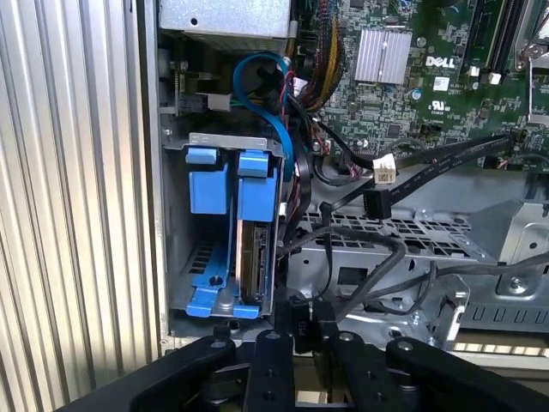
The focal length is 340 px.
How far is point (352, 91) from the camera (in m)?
0.309
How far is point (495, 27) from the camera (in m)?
0.265
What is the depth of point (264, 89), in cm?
24.9
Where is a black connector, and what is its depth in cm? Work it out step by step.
Location: (376, 197)
Edges: (376, 188), (377, 218)
Apparent size = √((377 - 376)² + (218 - 188)²) = 30 px
True size ≈ 1.4 cm
Distance from the camera = focal length · true size / apparent size = 340 · 1.4 / 30 = 15.9 cm
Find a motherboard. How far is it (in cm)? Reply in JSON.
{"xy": [472, 79], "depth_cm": 30.3}
